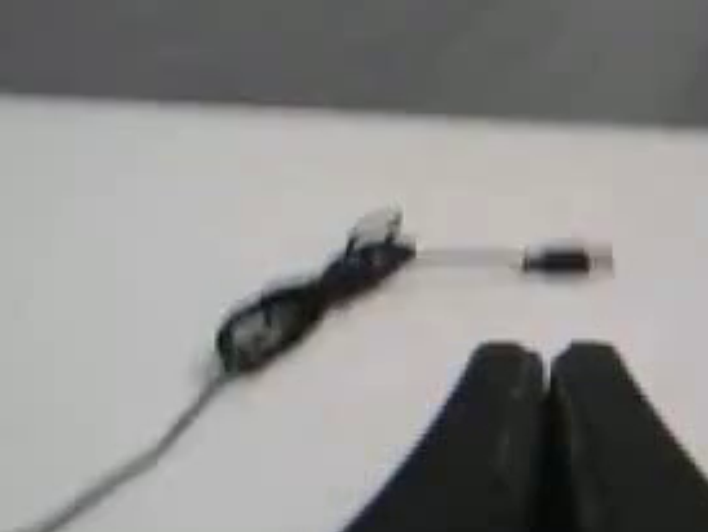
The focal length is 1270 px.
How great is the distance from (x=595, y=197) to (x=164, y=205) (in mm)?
198

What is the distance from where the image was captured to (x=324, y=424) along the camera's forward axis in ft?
1.483

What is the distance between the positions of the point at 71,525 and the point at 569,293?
0.207 m

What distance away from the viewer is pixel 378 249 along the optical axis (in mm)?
532

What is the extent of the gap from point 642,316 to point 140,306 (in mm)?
199

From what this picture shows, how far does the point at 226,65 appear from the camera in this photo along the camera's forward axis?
112.9 centimetres

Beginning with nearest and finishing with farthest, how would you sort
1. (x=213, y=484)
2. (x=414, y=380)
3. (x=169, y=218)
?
(x=213, y=484) → (x=414, y=380) → (x=169, y=218)

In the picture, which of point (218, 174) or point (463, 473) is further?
point (218, 174)

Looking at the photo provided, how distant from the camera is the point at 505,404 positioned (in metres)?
0.101

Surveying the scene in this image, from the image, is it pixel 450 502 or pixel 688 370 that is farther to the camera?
pixel 688 370

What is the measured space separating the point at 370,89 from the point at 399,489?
3.388 ft

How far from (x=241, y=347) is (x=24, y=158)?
0.720 ft

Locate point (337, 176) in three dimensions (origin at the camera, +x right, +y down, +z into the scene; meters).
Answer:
(-0.008, -0.043, 0.615)

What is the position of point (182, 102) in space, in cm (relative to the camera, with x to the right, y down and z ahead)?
(-15.2, -14.7, 115.6)

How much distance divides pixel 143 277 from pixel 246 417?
4.30 inches

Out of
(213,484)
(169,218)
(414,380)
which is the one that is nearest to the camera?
(213,484)

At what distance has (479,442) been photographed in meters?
0.095

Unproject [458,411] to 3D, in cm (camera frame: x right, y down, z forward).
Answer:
(0.8, 1.1, 10.2)

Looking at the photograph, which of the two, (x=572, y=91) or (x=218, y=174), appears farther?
(x=572, y=91)

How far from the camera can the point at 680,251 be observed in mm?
533

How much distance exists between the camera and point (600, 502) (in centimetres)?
8.6

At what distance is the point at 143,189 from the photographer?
2.012 ft

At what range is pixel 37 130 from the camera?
26.78 inches
